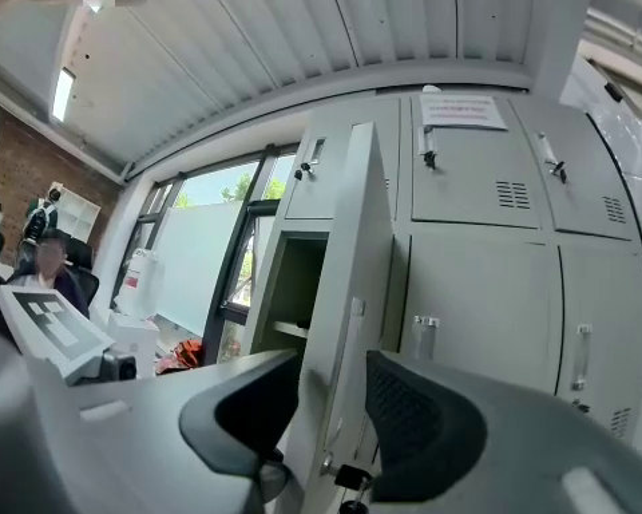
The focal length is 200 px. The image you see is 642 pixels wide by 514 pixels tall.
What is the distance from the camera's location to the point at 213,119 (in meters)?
1.731

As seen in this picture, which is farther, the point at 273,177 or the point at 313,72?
the point at 273,177

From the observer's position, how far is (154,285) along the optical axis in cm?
106.9

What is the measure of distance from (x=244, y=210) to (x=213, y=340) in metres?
1.007

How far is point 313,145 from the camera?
52.7 centimetres

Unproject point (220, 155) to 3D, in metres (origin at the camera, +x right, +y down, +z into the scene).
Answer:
(-1.144, -1.119, 2.000)

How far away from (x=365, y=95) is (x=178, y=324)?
246.3cm

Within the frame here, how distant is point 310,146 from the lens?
530 millimetres

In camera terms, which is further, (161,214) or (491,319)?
(161,214)

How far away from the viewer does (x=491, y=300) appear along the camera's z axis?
26.0 cm

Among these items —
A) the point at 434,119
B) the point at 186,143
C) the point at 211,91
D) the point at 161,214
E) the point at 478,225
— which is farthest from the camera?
the point at 161,214

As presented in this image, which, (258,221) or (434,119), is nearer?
(434,119)

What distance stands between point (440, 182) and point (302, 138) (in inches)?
16.48

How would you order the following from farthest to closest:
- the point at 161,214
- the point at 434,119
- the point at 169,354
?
the point at 161,214 → the point at 169,354 → the point at 434,119

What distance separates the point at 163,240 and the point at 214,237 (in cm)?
103.1

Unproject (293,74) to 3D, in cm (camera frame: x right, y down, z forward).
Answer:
(-24.5, -147.6, 128.7)

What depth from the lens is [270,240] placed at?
1.558 feet

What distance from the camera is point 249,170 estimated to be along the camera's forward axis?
1.880m

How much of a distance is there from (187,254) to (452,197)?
2199 millimetres

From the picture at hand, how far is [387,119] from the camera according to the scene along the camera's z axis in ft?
1.496

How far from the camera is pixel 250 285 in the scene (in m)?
1.612

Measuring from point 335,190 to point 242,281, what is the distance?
132.8cm

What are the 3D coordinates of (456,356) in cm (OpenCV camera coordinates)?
(20.9, 15.8, 25.8)
